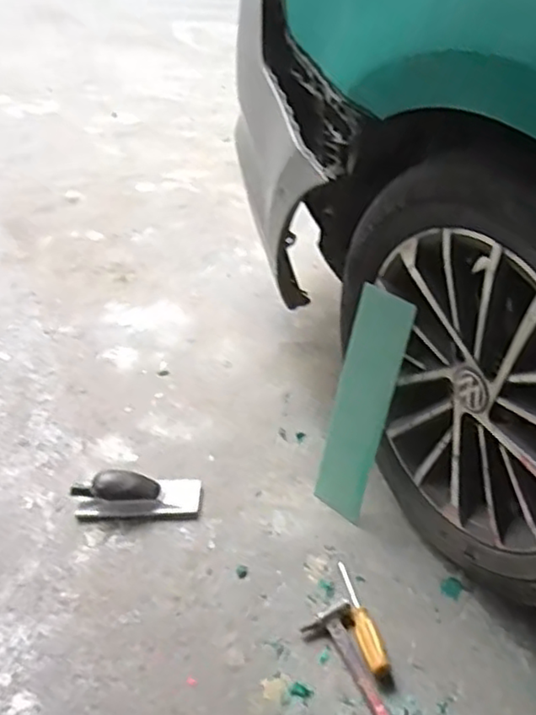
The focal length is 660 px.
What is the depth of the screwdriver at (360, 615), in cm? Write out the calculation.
Edges: (337, 563), (386, 675)
Physical size parallel to the image plane ≈ 18.0 cm
Size in pixels = √((386 - 337)² + (675 - 563)²) = 122 px
Depth = focal length · physical size / size in pixels = 660 · 18.0 / 122 = 97.4 cm
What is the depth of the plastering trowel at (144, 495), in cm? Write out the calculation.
Edges: (70, 495), (202, 493)
Physical size parallel to the image plane ≈ 22.0 cm
Size in pixels = √((202 - 70)² + (495 - 493)²) = 132 px
Depth = focal length · physical size / size in pixels = 660 · 22.0 / 132 = 110.0 cm
